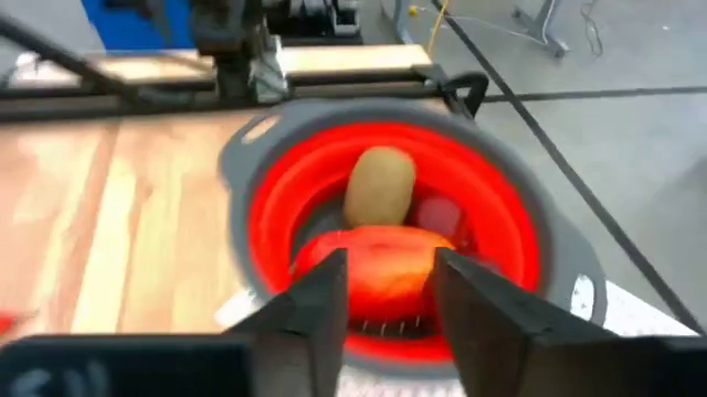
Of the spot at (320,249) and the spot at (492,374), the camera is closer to the spot at (492,374).
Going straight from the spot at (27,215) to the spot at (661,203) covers 7.7 feet.
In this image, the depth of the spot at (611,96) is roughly 7.6 feet.
